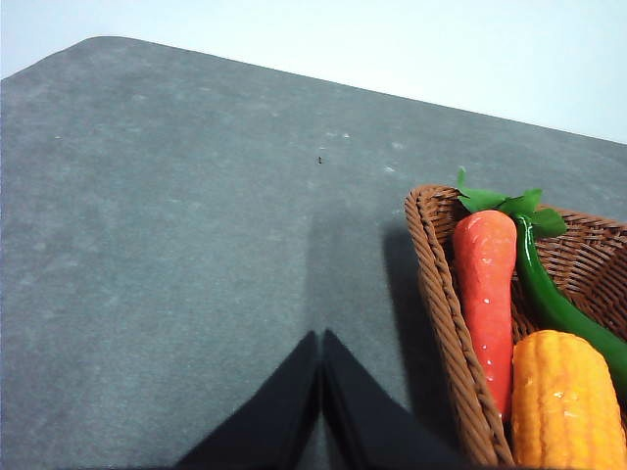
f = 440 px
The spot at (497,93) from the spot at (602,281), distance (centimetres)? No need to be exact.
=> Around 46 cm.
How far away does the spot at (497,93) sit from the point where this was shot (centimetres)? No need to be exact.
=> About 72 cm.
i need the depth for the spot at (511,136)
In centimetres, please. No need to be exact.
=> The camera is 68 cm from the spot at (511,136).
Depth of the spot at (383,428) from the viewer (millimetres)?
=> I'd say 77 mm.
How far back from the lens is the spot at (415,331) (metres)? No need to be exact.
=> Its depth is about 0.30 m.
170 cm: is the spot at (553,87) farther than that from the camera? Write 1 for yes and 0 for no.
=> 0
